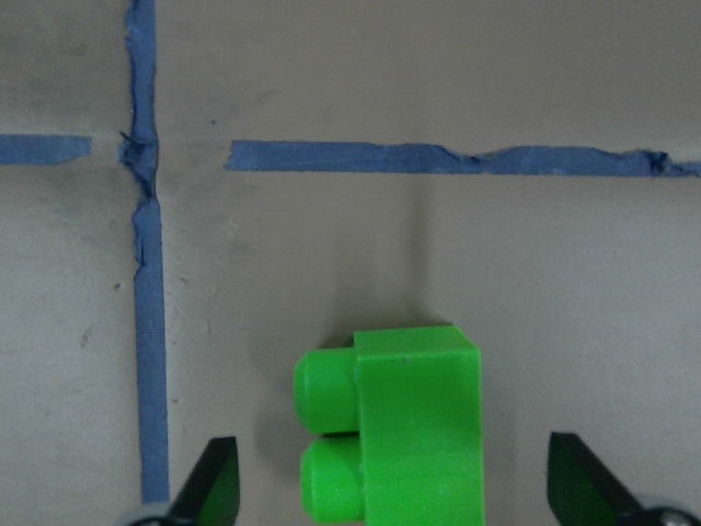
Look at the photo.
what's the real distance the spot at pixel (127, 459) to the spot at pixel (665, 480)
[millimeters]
roughly 204 mm
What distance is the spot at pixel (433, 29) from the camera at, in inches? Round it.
roughly 7 in
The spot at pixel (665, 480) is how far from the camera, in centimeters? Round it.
roughly 20 cm
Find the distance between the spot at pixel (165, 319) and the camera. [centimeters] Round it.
roughly 18 cm
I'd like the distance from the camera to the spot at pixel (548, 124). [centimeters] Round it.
roughly 17 cm
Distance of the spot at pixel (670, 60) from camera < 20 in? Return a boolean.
true
